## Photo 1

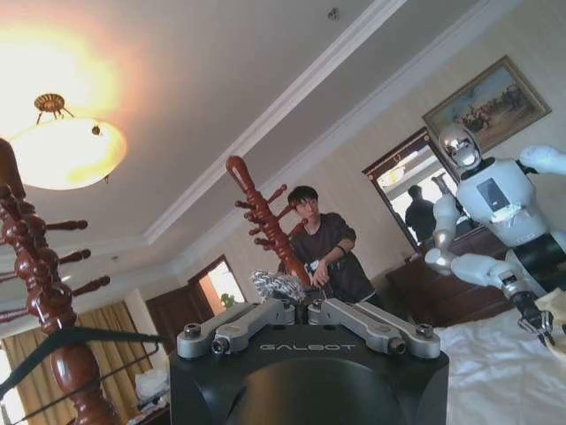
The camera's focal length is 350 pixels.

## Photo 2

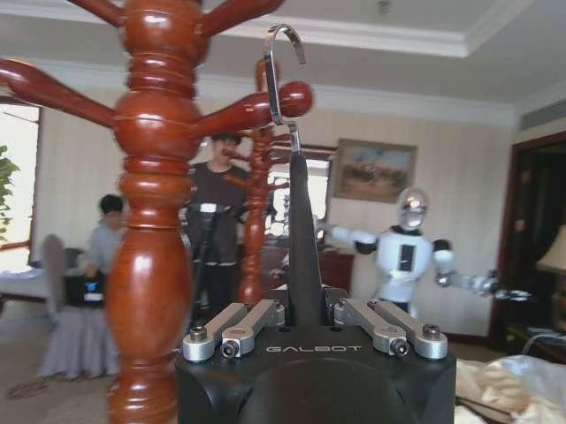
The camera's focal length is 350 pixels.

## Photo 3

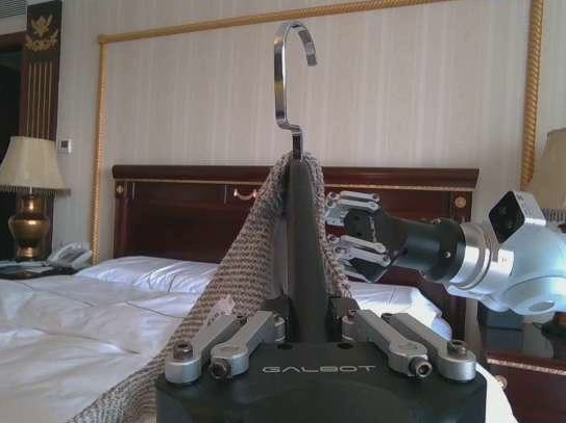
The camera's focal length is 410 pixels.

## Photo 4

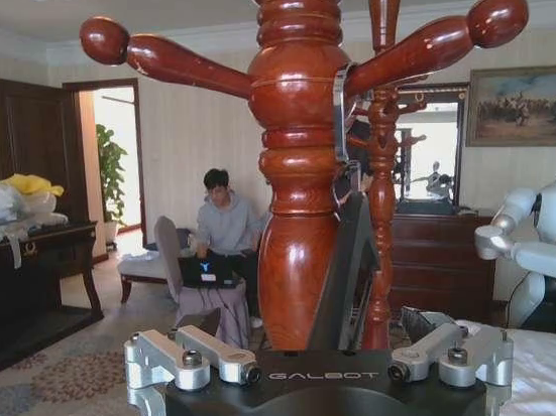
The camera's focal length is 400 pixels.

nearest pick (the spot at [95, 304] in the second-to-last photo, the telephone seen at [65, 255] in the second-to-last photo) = spot at [95, 304] in the second-to-last photo
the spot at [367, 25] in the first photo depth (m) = 2.58
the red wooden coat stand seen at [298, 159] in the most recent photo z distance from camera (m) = 0.31
